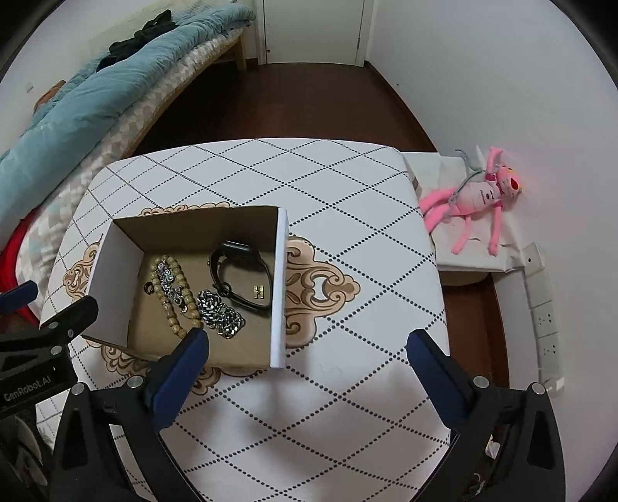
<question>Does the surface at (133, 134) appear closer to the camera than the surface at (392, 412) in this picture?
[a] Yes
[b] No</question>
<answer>b</answer>
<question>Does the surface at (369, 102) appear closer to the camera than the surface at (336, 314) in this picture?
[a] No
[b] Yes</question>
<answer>a</answer>
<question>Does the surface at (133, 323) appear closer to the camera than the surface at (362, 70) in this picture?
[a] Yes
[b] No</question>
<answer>a</answer>
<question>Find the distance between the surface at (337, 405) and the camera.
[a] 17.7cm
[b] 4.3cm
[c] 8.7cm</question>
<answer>a</answer>
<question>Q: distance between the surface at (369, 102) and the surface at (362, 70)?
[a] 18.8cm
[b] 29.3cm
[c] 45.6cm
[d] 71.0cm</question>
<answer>d</answer>
